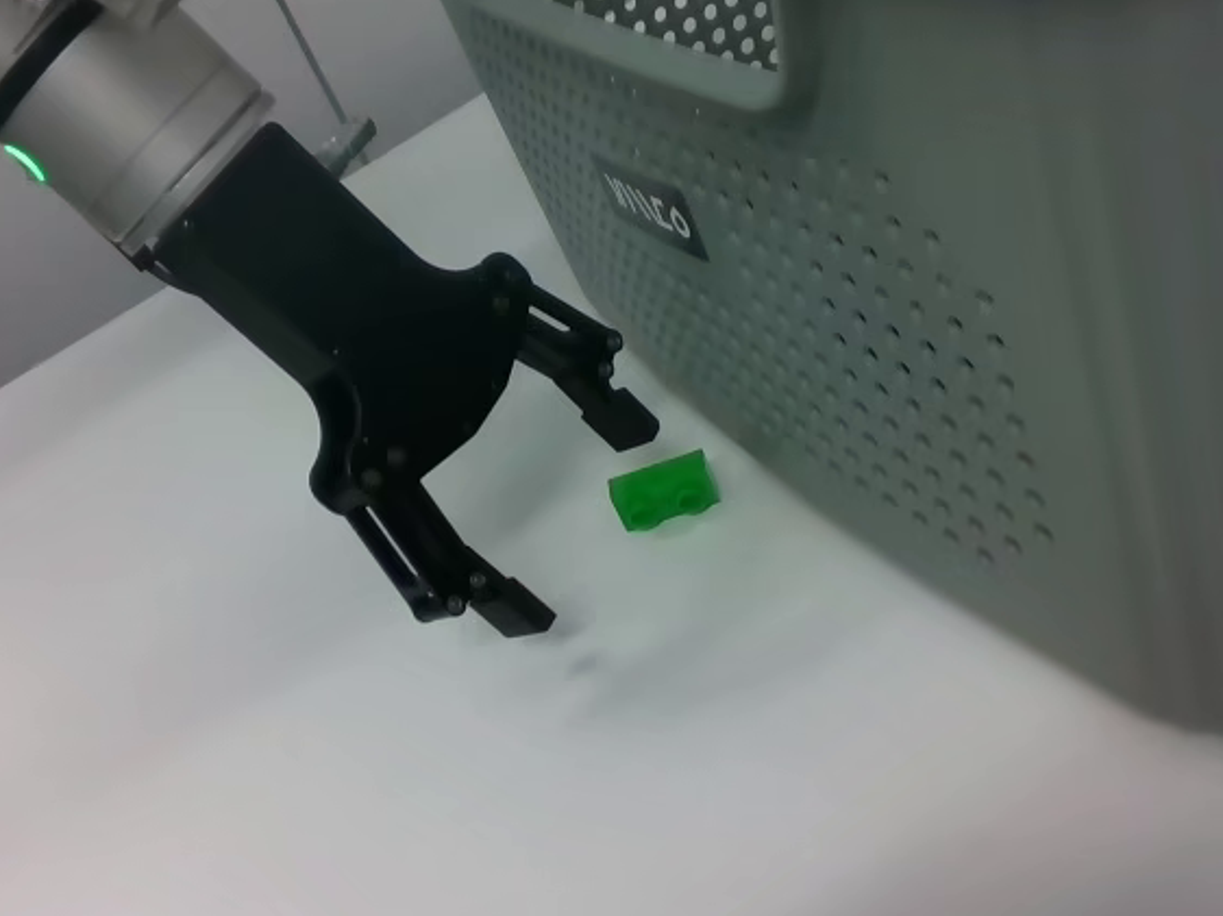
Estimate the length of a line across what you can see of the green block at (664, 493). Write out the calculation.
Real span ≈ 3.1 cm
Edges: (617, 509), (712, 477)
Span in pixels = sqrt((712 - 617)^2 + (509 - 477)^2) = 100 px
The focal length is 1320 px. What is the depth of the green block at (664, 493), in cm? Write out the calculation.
Distance from the camera = focal length * real span / span in pixels = 1320 * 3.1 / 100 = 40.9 cm
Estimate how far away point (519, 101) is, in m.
0.401
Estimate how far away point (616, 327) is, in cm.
47.5
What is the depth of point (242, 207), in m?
0.298
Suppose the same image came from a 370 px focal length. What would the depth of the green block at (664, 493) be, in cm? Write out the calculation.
Distance from the camera = focal length * real span / span in pixels = 370 * 3.1 / 100 = 11.5 cm
